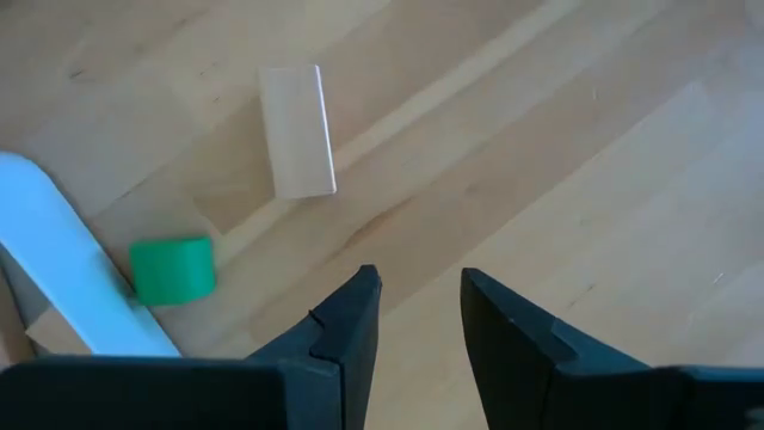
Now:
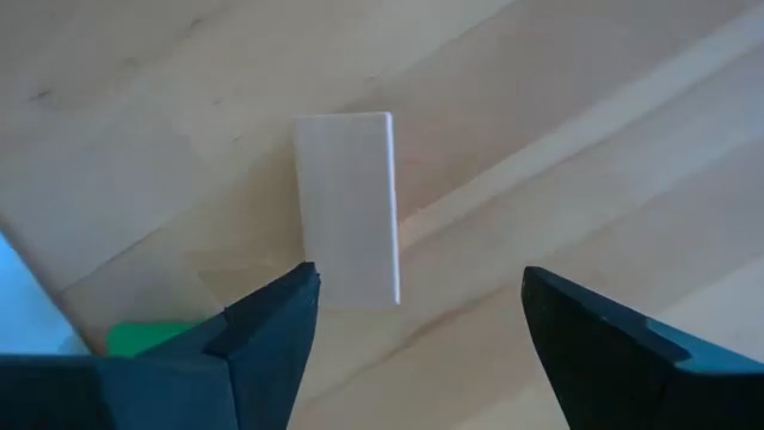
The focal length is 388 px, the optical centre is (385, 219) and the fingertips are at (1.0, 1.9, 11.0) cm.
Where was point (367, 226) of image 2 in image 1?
[310, 144]
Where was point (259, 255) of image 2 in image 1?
[235, 182]
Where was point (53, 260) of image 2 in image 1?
[84, 196]
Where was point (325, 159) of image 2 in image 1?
[279, 99]
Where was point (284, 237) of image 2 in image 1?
[253, 168]
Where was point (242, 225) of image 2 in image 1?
[223, 161]
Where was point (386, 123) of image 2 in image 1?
[316, 72]
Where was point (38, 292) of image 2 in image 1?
[76, 218]
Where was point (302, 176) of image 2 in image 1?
[267, 114]
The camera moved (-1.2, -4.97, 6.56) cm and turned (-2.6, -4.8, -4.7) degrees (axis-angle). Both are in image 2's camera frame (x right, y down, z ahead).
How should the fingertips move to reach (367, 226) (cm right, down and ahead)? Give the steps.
Match in image 1: (310, 144)
Lens distortion: small
With the camera's turn undone = (310, 144) rotated by (2.6, 4.8, 4.7) degrees = (350, 122)
Parallax in y = 122 - 226 = -104 px
Pixels from centre = 122 - 219 = -97 px
Depth = (focal length × move down - pixels from centre × move ahead) / parallax = (388 × (-4.97) - (-97) × 6.56) / (-104) = (-1928.36 - (-636.32)) / (-104) = -1292.04 / (-104) = 12.4 cm
Right of the camera = (x - centre x) × depth / focal length = (367 - 385) × 12.4 / 388 = -0.6 cm
Down from the camera = (y - centre y) × depth / focal length = (226 - 219) × 12.4 / 388 = 0.2 cm
From the fingertips = (right, down, depth) - fingertips = (-0.6, 0.2, 12.4) - (1.0, 1.9, 11.0) = (-1.6, -1.7, 1.4) cm
Between the fingers? no
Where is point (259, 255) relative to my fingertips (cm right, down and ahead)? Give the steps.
Match in image 1: (235, 182)
Lens distortion: small
With the camera's turn undone = (235, 182) rotated by (2.6, 4.8, 4.7) degrees = (275, 155)
Parallax in y = 155 - 255 = -100 px
Pixels from centre = 155 - 219 = -64 px
Depth = (focal length × move down - pixels from centre × move ahead) / parallax = (388 × (-4.97) - (-64) × 6.56) / (-100) = (-1928.36 - (-419.84)) / (-100) = -1508.52 / (-100) = 15.1 cm
Right of the camera = (x - centre x) × depth / focal length = (259 - 385) × 15.1 / 388 = -4.9 cm
Down from the camera = (y - centre y) × depth / focal length = (255 - 219) × 15.1 / 388 = 1.4 cm
From the fingertips = (right, down, depth) - fingertips = (-4.9, 1.4, 15.1) - (1.0, 1.9, 11.0) = (-5.9, -0.5, 4.1) cm
Between the fingers? no
